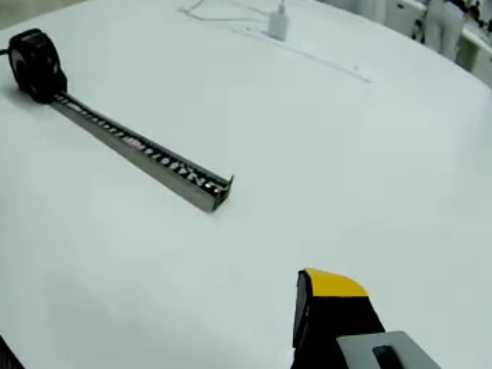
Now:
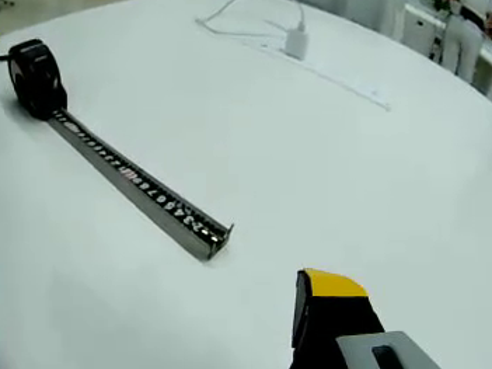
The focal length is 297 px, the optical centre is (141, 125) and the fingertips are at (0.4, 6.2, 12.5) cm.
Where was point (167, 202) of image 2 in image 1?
[171, 163]
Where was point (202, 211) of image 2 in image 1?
[203, 167]
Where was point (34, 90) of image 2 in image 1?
[35, 76]
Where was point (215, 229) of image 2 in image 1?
[217, 182]
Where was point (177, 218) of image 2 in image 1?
[181, 175]
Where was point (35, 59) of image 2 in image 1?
[36, 46]
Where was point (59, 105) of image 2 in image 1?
[60, 89]
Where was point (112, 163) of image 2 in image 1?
[116, 134]
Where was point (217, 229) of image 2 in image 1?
[219, 182]
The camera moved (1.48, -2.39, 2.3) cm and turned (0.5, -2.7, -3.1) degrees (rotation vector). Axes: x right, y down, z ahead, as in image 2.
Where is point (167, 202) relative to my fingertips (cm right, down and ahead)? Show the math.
Match in image 1: (171, 163)
Lens distortion: small
With the camera's turn undone = (171, 163) rotated by (-0.5, 2.7, 3.1) degrees = (183, 168)
Parallax in y = 168 - 202 = -34 px
Pixels from centre = 168 - 125 = 43 px
Depth = (focal length · move down - pixels from centre · move ahead) / parallax = (297 · (-2.39) - 43 · 2.3) / (-34) = (-709.83 - 98.9) / (-34) = -808.73 / (-34) = 23.8 cm
Right of the camera ≈ 2.2 cm
Down from the camera ≈ 6.3 cm
Offset = (right, down, depth) - fingertips = (2.2, 6.3, 23.8) - (0.4, 6.2, 12.5) = (1.8, 0.1, 11.3) cm
Between the fingers? no
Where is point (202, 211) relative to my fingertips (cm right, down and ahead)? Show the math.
Match in image 1: (203, 167)
Lens distortion: small
With the camera's turn undone = (203, 167) rotated by (-0.5, 2.7, 3.1) degrees = (215, 174)
Parallax in y = 174 - 211 = -37 px
Pixels from centre = 174 - 125 = 49 px
Depth = (focal length · move down - pixels from centre · move ahead) / parallax = (297 · (-2.39) - 49 · 2.3) / (-37) = (-709.83 - 112.7) / (-37) = -822.53 / (-37) = 22.2 cm
Right of the camera ≈ 4.8 cm
Down from the camera ≈ 6.7 cm
Offset = (right, down, depth) - fingertips = (4.8, 6.7, 22.2) - (0.4, 6.2, 12.5) = (4.4, 0.5, 9.7) cm
Between the fingers? no
